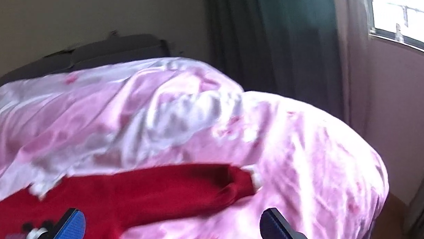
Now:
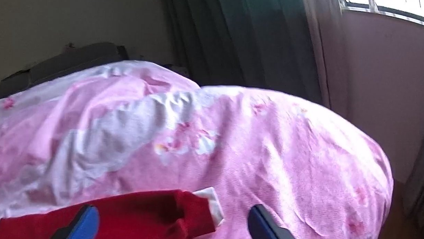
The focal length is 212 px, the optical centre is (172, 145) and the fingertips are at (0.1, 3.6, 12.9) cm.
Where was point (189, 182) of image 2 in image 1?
[237, 160]
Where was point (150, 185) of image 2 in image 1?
[208, 159]
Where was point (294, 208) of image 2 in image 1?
[310, 187]
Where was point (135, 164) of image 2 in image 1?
[197, 142]
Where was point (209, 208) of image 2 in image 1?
[251, 179]
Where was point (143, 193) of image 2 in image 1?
[202, 163]
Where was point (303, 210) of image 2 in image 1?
[316, 190]
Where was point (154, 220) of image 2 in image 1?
[210, 183]
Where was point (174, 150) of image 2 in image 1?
[227, 136]
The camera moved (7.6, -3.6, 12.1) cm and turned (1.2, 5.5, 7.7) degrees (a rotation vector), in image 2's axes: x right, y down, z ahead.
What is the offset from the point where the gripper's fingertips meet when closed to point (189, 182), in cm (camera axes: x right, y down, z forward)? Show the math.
Match in image 1: (237, 160)
Lens distortion: too large to triangulate
Depth ≈ 36.2 cm
Right of the camera ≈ 3.0 cm
Down from the camera ≈ 6.5 cm
Offset = (right, down, depth) − fingertips = (3.0, 6.5, 36.2) − (0.1, 3.6, 12.9) = (2.9, 2.9, 23.3) cm
If I closed now, would that point be between the fingertips? no
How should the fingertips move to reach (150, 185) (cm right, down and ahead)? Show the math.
Match in image 1: (208, 159)
Lens distortion: small
With the camera's turn undone = (208, 159) rotated by (-1.2, -5.5, -7.7) degrees = (189, 160)
Shift in x = 189 − 150 = 39 px
Pixels from centre = 189 − 172 = 17 px
Depth = (focal length × move right − pixels from centre × move ahead) ÷ shift = (212 × 7.6 − 17 × 12.1) ÷ 39 = (1611.2 − 205.7) ÷ 39 = 1405.5 ÷ 39 = 36.0 cm
Right of the camera ≈ -3.7 cm
Down from the camera ≈ 7.0 cm
Offset = (right, down, depth) − fingertips = (-3.7, 7.0, 36.0) − (0.1, 3.6, 12.9) = (-3.8, 3.4, 23.1) cm
If I closed now, would that point be between the fingertips? no
